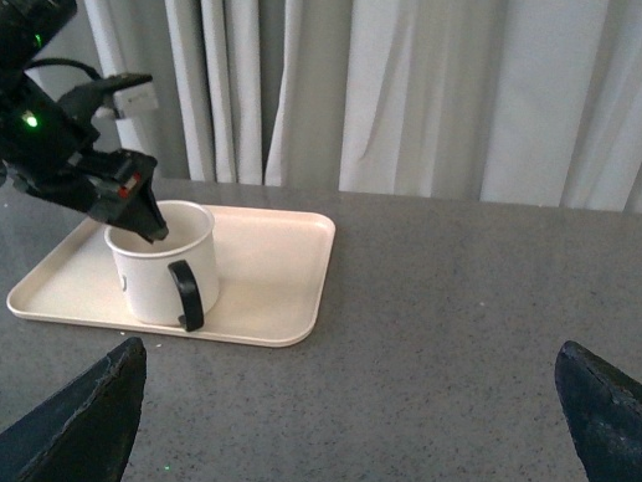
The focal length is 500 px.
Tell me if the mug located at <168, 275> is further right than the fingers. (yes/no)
No.
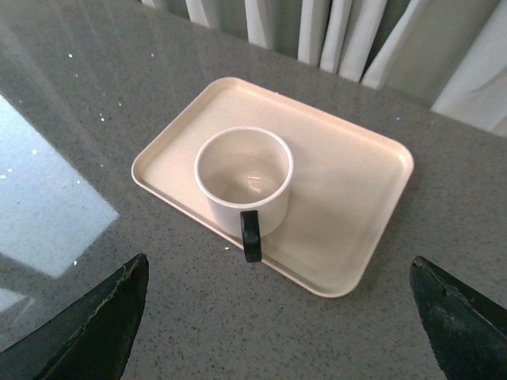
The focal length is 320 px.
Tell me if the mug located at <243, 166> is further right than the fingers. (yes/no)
No.
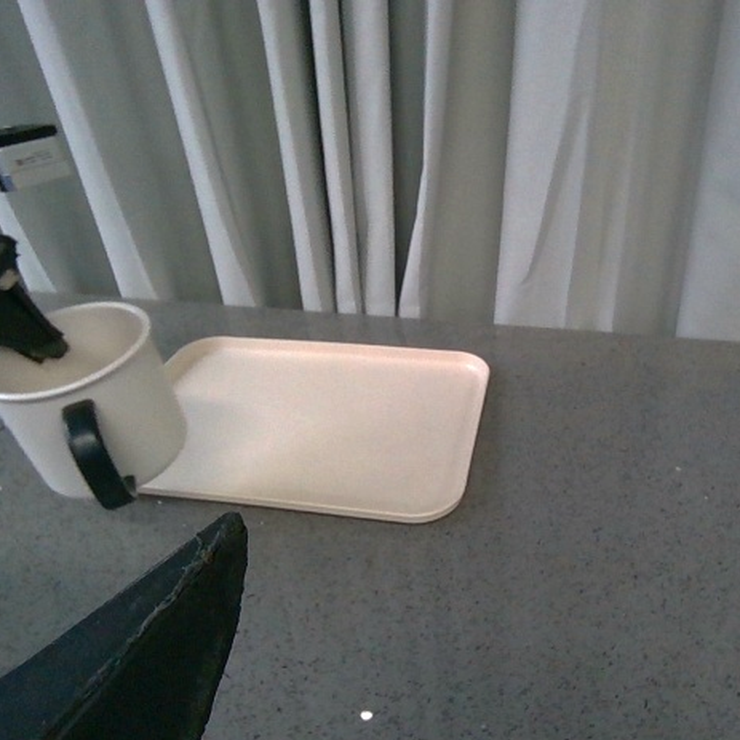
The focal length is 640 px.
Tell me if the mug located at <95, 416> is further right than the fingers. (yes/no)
No.
